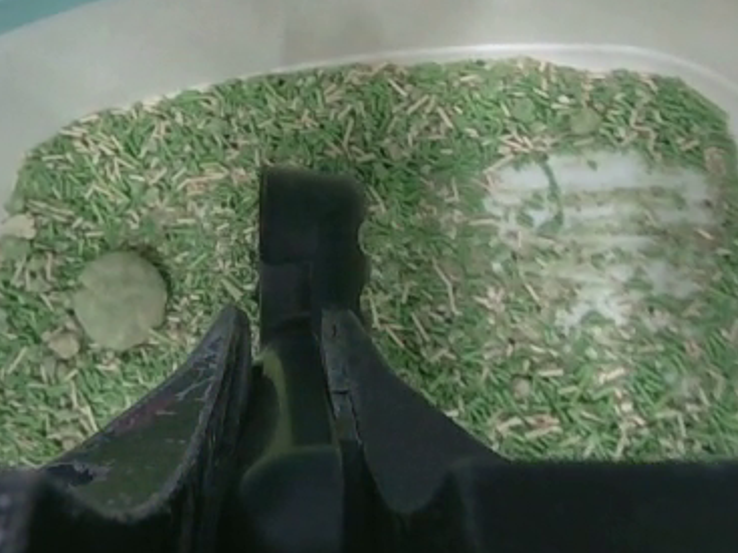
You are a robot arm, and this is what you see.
Measured in 3D, the distance from the litter located at (519, 330) to the spot at (455, 278) is 2.7 centimeters.
Judging by eye, the spot at (244, 135) is 28.1 centimeters from the camera.
Seen from the camera, the litter located at (519, 330) lies at a depth of 26.6 centimeters.
The estimated depth of the spot at (682, 397) from the camera is 25.5 centimeters.
